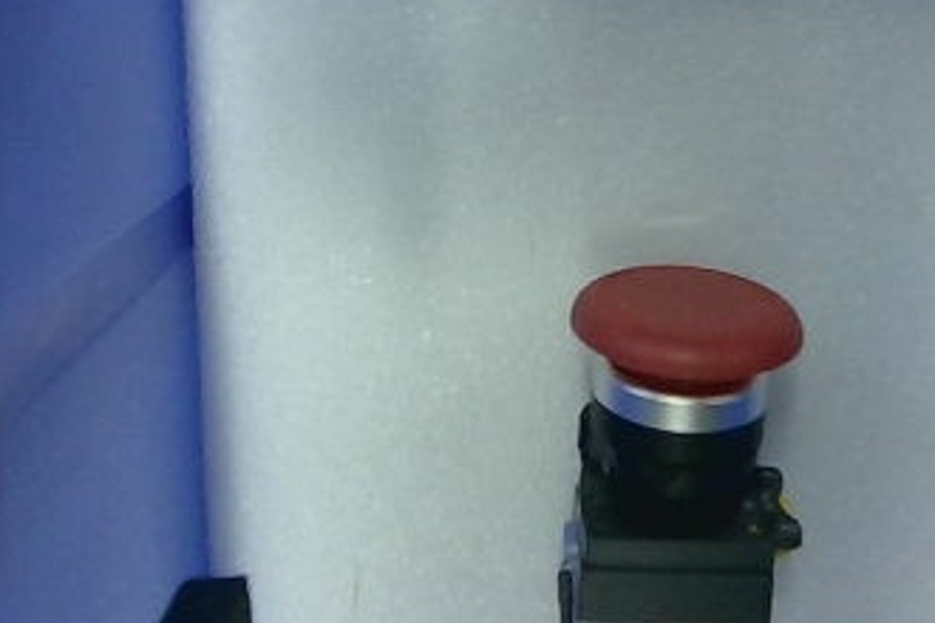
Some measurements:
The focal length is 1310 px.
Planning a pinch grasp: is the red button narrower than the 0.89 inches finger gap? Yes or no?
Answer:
No
